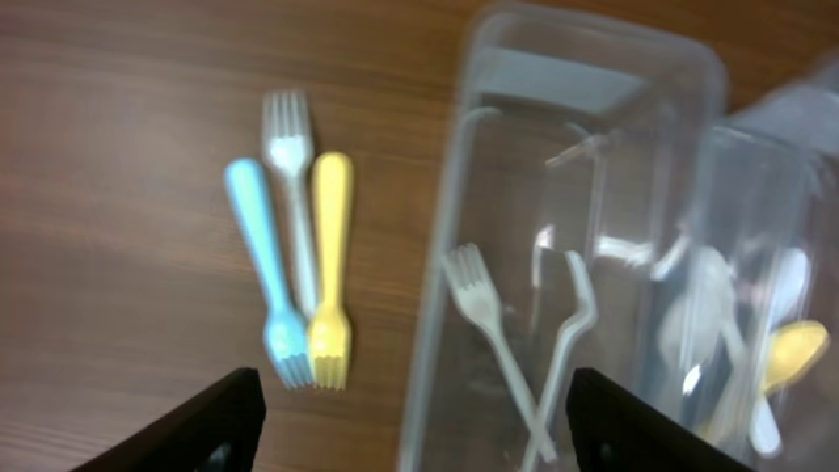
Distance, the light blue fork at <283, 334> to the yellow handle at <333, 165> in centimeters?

11.8 centimeters

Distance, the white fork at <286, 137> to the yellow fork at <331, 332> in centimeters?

13.6 centimeters

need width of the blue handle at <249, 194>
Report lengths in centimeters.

2.1 centimeters

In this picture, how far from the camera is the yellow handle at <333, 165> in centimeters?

28.8 centimeters

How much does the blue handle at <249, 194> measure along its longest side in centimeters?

10.5 centimeters

